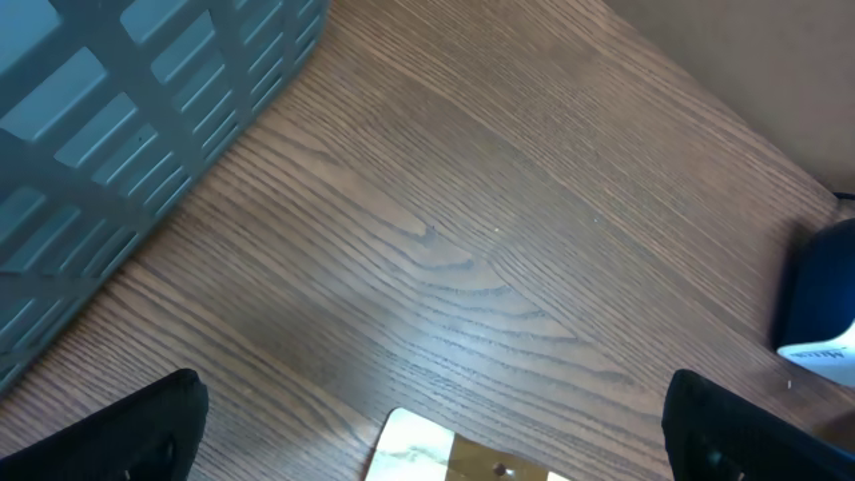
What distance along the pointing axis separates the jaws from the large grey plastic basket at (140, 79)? ~6.6 centimetres
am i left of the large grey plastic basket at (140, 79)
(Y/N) N
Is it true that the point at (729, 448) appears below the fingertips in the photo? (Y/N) Y
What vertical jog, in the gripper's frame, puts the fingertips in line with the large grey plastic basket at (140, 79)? 5.9 centimetres up
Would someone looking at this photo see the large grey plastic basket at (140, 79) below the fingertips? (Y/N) N
